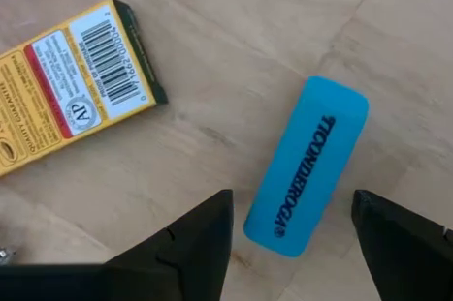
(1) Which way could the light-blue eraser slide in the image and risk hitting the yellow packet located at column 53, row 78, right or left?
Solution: left
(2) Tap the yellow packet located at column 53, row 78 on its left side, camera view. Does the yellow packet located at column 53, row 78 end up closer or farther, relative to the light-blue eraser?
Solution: closer
